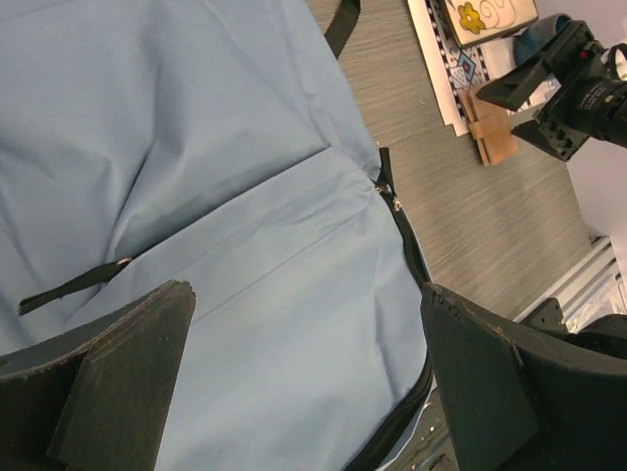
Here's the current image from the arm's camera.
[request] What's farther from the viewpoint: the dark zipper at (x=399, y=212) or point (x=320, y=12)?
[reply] point (x=320, y=12)
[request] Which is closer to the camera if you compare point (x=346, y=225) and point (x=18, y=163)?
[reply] point (x=18, y=163)
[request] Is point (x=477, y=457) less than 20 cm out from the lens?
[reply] yes
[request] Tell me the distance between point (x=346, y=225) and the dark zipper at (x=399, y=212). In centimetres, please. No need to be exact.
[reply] about 7 cm
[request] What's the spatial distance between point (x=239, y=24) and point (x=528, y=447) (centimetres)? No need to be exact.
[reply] about 27 cm
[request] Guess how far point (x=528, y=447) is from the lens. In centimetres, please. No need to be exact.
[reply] about 8 cm
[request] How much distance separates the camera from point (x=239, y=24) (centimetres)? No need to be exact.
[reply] about 26 cm
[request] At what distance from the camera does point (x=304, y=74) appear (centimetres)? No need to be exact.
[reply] about 33 cm
